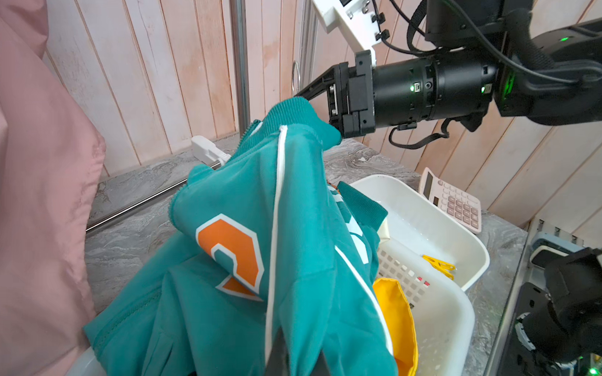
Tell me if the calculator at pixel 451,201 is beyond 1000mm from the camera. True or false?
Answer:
False
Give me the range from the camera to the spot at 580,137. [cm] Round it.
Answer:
48cm.
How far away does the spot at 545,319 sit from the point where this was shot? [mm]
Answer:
It's 326mm away.
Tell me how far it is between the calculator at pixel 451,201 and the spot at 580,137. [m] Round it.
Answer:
Just about 0.24m.
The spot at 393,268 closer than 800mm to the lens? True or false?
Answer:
True
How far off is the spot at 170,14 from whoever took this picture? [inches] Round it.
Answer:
20in, roughly.
